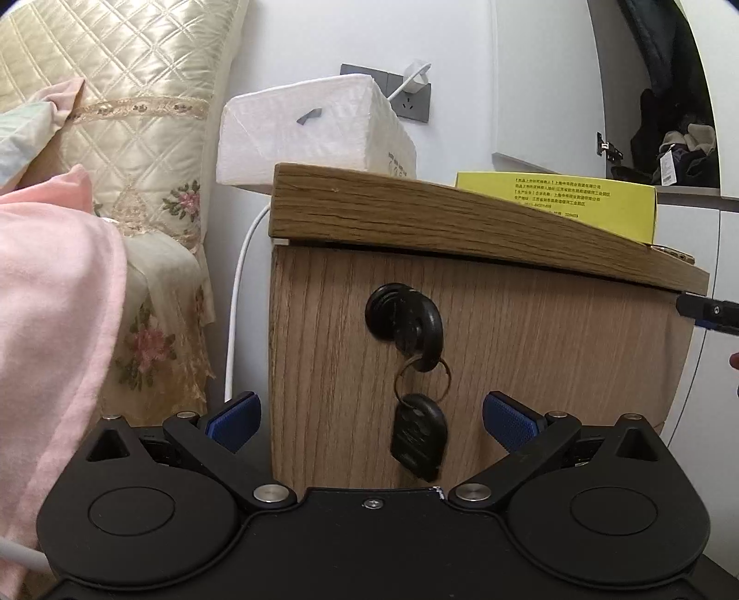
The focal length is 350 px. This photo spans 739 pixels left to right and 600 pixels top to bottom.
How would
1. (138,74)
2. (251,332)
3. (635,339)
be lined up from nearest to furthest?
(635,339), (138,74), (251,332)

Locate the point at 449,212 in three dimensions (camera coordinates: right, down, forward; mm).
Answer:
(26, -35, 119)

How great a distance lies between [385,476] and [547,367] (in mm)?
101

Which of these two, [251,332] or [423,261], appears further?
[251,332]

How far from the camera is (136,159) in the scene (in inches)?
12.39

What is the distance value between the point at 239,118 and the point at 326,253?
0.105 m

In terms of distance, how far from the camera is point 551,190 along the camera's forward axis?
207 millimetres

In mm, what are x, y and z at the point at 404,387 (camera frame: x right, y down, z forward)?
(12, 33, 141)

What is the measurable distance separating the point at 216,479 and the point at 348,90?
0.158 m

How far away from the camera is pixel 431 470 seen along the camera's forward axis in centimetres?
10.0

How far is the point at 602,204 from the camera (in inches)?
7.19

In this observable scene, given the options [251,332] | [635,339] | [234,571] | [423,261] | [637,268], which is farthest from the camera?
[251,332]

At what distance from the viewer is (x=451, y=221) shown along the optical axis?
0.393 ft

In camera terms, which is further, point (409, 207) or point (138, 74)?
point (138, 74)

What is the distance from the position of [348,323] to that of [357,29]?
0.616 meters

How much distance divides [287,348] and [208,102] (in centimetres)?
41.0

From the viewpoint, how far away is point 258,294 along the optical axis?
53.3 cm

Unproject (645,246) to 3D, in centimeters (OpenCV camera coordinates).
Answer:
(16.9, -4.0, 16.4)

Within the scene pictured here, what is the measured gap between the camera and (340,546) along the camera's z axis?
46mm

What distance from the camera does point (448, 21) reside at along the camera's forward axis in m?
0.508

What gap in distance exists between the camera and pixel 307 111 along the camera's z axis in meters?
0.142

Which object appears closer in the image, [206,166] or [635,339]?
[635,339]

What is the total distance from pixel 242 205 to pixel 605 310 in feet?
1.627
